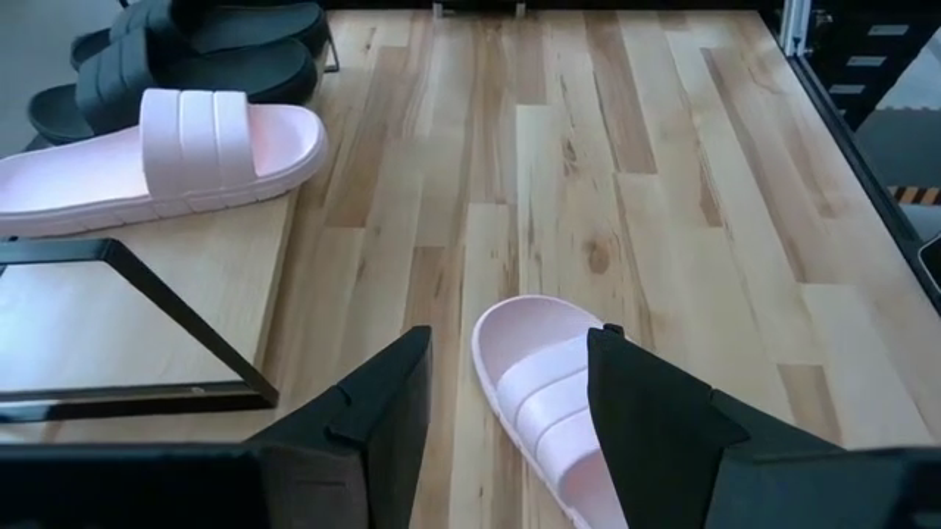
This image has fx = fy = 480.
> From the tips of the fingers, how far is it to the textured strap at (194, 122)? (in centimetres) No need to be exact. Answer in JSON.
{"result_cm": 34}
